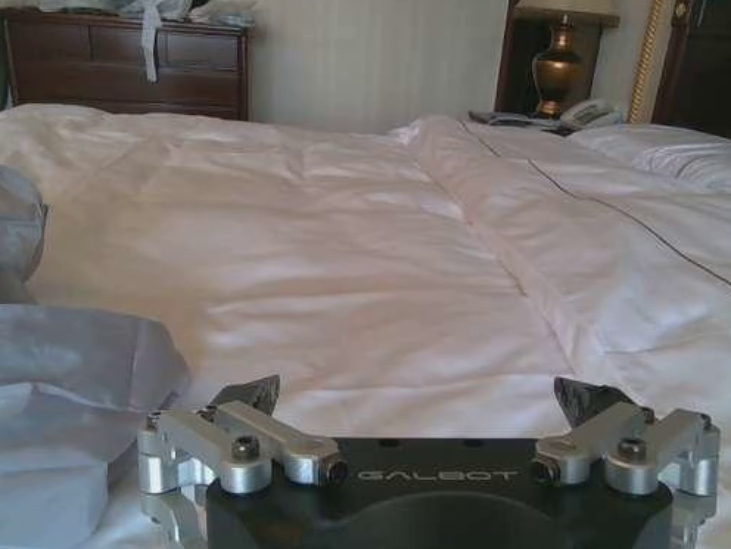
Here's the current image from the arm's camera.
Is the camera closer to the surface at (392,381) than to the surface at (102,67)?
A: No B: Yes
B: Yes
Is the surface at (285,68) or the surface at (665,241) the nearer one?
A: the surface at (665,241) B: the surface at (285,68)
A: the surface at (665,241)
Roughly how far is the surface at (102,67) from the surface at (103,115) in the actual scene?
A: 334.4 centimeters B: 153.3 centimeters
B: 153.3 centimeters
